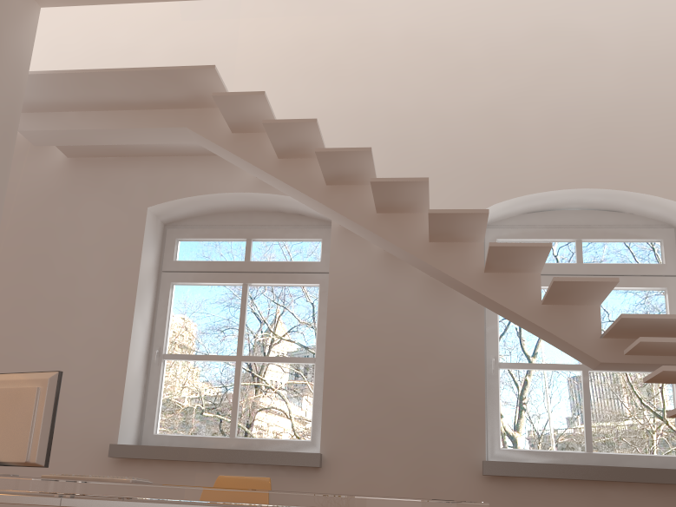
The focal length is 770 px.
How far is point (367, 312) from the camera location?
4920 millimetres

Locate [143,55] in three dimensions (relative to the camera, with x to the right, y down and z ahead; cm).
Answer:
(-146, -148, 575)

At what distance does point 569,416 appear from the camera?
658 centimetres

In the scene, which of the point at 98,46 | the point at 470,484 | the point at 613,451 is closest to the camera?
the point at 470,484

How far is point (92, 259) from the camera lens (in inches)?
208

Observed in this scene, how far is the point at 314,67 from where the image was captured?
18.2 feet

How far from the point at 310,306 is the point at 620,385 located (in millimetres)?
2803

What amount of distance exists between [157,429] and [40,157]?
2152 mm

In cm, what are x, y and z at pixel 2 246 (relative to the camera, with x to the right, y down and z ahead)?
(-238, -5, 539)

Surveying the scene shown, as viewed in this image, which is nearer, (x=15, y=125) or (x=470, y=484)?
(x=15, y=125)

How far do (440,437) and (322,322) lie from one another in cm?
116

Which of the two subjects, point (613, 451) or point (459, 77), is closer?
point (459, 77)

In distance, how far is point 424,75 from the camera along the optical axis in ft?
17.7

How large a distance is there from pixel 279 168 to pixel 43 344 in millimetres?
2050

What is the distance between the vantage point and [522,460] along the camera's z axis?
484cm

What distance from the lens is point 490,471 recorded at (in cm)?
445

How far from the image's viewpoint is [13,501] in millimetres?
2590

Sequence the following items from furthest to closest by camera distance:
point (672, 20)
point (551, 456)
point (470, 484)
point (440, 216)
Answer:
point (672, 20) → point (551, 456) → point (470, 484) → point (440, 216)

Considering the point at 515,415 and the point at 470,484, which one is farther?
the point at 515,415

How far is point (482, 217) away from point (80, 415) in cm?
288

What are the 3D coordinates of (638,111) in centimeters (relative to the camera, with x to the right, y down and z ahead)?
(197, -93, 512)

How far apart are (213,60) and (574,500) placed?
3836 mm

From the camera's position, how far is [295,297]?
722 cm
